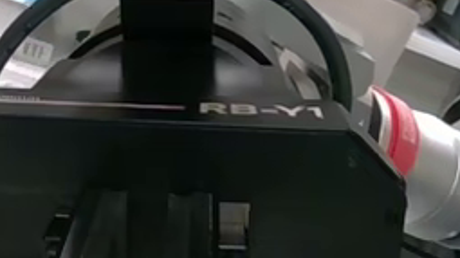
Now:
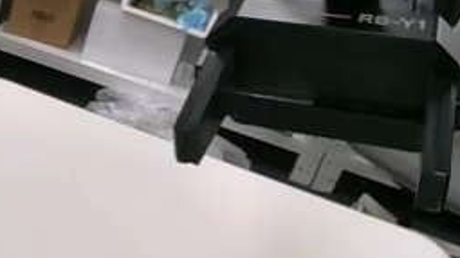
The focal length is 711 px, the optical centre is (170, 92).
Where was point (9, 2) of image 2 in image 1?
out of view
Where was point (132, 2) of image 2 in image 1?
out of view
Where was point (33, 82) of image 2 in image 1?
out of view
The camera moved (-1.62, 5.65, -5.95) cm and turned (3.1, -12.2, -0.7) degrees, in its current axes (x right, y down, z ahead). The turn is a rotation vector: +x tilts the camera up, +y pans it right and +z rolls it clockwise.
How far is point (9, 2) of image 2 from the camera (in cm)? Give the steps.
In image 1: out of view, so can't triangulate
Depth by eye ≈ 286.2 cm
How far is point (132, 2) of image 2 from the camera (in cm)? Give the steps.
In image 1: out of view, so can't triangulate
Depth by eye ≈ 281.8 cm
